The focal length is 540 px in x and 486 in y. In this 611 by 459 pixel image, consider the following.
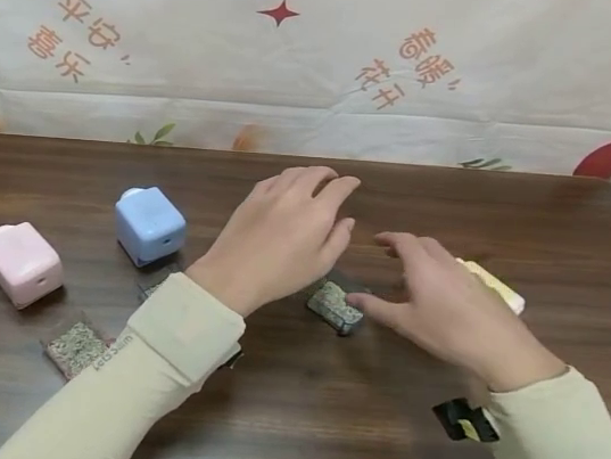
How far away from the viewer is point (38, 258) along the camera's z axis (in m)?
0.470

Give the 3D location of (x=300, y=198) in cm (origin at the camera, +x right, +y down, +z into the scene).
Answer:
(-0.4, -2.6, 42.8)

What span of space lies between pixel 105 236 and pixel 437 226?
0.404m

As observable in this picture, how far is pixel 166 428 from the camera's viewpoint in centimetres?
48.8

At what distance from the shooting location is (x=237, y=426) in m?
0.501

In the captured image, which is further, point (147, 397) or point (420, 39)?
point (420, 39)

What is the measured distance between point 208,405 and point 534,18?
546mm

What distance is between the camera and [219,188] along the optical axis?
2.196ft

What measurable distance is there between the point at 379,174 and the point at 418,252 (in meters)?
0.309

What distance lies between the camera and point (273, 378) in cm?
53.5

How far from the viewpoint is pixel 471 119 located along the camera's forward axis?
28.65 inches

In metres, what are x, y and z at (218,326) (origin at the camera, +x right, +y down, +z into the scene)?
(-0.058, 0.073, 0.370)

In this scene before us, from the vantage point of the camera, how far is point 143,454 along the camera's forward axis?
47.4 centimetres

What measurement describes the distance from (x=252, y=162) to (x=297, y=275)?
14.67 inches

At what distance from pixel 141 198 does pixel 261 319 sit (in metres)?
0.186

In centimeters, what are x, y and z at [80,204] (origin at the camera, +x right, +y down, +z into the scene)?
(-26.0, -2.9, 59.9)

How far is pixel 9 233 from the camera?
47.6cm

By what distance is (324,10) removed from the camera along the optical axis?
22.35 inches

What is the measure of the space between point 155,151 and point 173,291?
0.386m
